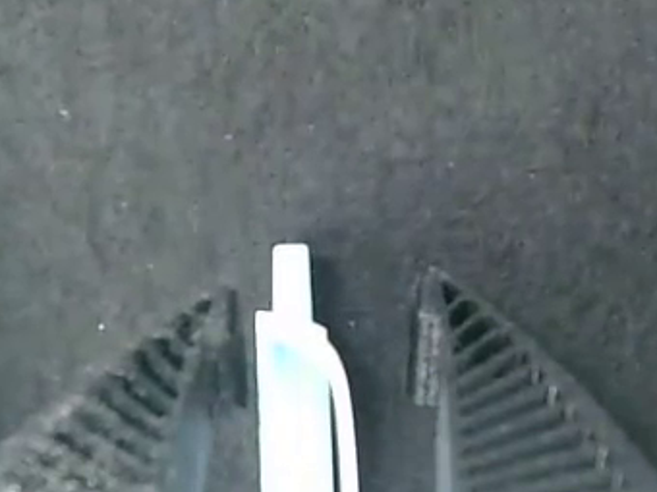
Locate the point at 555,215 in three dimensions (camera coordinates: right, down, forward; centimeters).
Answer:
(3.6, -0.5, 13.6)

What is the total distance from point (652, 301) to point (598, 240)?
1.2 cm

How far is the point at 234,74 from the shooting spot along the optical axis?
0.470 ft

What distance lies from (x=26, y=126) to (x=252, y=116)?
0.127ft

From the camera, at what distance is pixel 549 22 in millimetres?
137

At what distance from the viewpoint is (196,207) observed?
0.470 feet

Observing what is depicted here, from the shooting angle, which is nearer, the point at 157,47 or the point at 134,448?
the point at 134,448

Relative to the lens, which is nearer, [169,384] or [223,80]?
[169,384]

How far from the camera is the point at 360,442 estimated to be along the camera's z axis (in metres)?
0.14

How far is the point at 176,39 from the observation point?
145 mm

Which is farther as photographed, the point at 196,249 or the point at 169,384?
the point at 196,249

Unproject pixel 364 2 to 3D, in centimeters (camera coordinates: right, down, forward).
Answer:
(0.6, -4.0, 14.1)

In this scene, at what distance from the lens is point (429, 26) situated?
13.9 cm

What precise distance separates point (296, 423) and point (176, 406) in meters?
0.03

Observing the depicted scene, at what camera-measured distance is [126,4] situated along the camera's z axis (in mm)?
146

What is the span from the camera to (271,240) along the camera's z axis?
0.464 feet

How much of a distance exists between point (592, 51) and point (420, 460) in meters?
0.07

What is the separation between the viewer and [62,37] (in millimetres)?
147

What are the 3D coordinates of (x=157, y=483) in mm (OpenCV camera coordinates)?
(-18, 25, 93)

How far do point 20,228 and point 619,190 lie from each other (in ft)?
0.32
